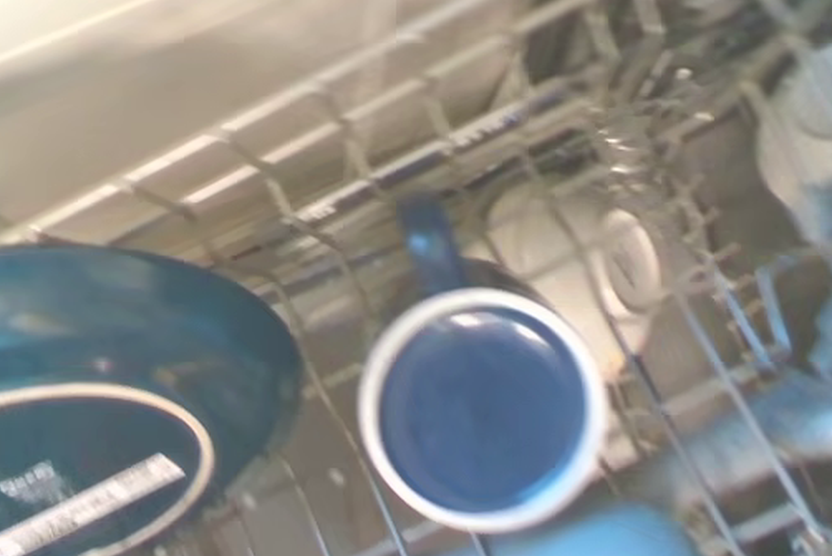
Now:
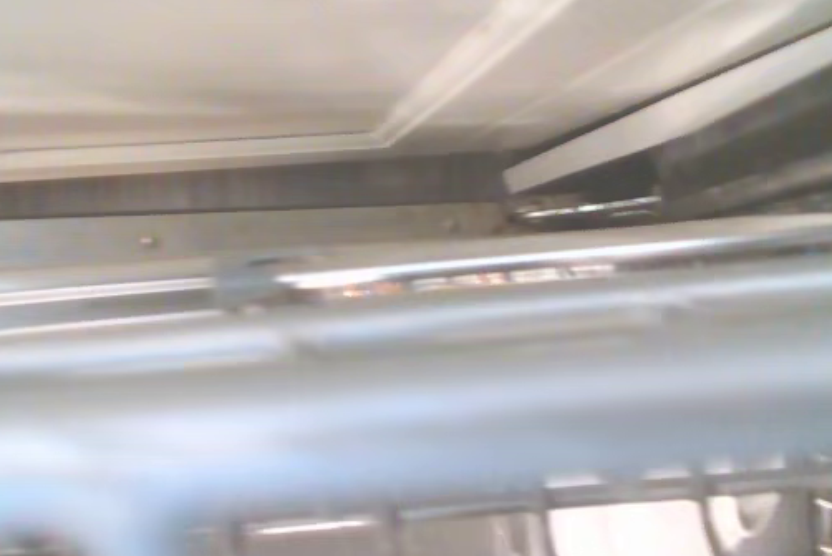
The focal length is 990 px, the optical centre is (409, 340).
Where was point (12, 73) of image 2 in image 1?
[117, 205]
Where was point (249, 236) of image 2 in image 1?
[281, 259]
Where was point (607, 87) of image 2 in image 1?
[461, 85]
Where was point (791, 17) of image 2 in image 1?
[520, 8]
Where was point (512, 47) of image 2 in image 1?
[380, 83]
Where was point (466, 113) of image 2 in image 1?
[390, 137]
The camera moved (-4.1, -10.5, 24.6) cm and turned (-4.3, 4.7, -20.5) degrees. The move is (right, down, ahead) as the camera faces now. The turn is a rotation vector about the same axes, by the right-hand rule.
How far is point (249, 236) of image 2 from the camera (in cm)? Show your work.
Same point in image 1: (281, 259)
Lens distortion: small
Without the rotation = (281, 259) rotated by (4.3, -4.7, 20.5) degrees = (248, 128)
Shift in y = 128 - 236 = -108 px
Pixels from centre = 128 - 340 = -212 px
Depth = (focal length × move down - pixels from centre × move ahead) / shift = (990 × (-10.5) - (-212) × 24.6) / (-108) = (-10395 - (-5215.2)) / (-108) = -5179.8 / (-108) = 48.0 cm
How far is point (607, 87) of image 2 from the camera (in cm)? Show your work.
Same point in image 1: (461, 85)
Lens distortion: small
Without the rotation = (461, 85) rotated by (4.3, -4.7, 20.5) degrees = (482, 28)
Shift in x = 482 - 607 = -125 px
Pixels from centre = 482 - 409 = 73 px
Depth = (focal length × move right - pixels from centre × move ahead) / shift = (990 × (-4.1) - 73 × 24.6) / (-125) = (-4059 - 1795.8) / (-125) = -5854.8 / (-125) = 46.8 cm
